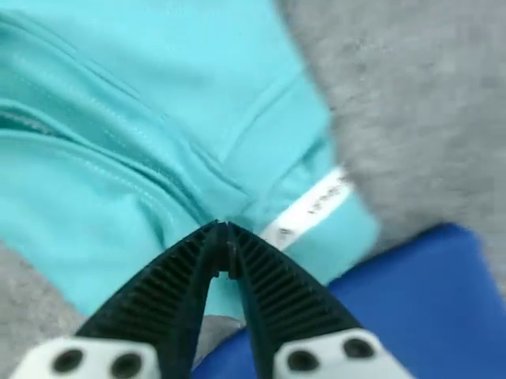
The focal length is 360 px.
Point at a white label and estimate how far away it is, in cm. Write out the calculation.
Location: (310, 211)
Endpoints: (298, 198), (319, 222)
Apparent size = √((319 - 298)² + (222 - 198)²) = 32 px
Real size ≈ 1.3 cm
Distance = focal length × real size / apparent size = 360 × 1.3 / 32 = 14.6 cm
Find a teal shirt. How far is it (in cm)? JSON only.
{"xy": [118, 159], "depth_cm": 12.8}
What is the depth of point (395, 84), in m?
0.13
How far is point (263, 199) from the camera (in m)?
0.14
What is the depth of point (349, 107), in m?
0.14
